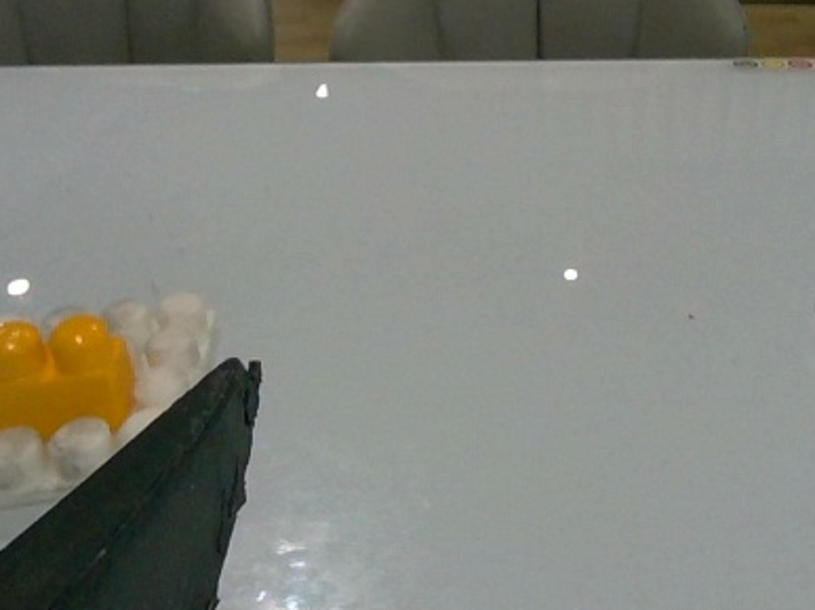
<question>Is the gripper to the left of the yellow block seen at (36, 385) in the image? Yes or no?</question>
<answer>No</answer>
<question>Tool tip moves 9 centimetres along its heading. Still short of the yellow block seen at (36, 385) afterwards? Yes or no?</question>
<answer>Yes</answer>
